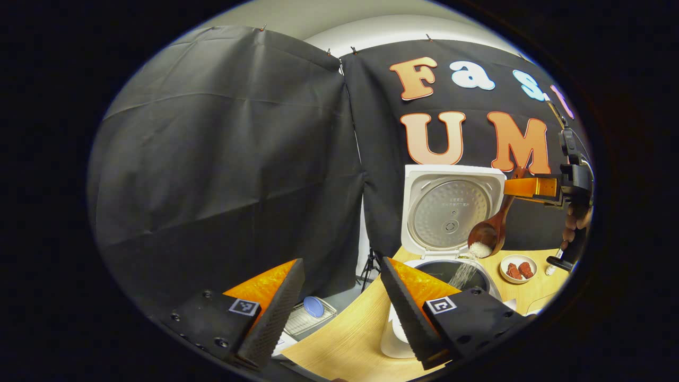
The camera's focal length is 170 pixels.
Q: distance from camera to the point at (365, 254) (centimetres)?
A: 119.7
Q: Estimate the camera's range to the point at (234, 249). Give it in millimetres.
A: 464
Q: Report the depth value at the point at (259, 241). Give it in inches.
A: 21.3
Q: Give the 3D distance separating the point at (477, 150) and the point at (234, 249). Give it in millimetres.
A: 1075
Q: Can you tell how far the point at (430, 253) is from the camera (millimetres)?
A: 372
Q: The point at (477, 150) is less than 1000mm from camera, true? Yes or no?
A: Yes.
